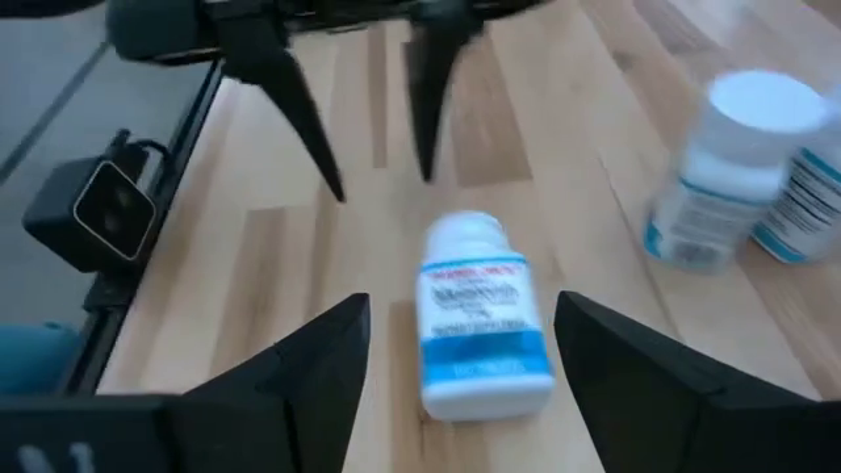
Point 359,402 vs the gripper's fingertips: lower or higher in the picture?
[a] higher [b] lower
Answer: [b]
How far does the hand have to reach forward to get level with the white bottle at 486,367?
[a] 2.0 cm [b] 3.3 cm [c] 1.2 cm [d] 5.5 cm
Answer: [b]
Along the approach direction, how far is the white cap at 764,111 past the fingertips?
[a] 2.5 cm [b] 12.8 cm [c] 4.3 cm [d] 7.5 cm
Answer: [d]
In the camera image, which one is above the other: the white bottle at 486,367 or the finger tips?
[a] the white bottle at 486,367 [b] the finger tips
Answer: [b]
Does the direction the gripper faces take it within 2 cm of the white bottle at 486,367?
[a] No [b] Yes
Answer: [a]
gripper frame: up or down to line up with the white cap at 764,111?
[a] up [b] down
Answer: [a]
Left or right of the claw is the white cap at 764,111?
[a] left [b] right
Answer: [b]
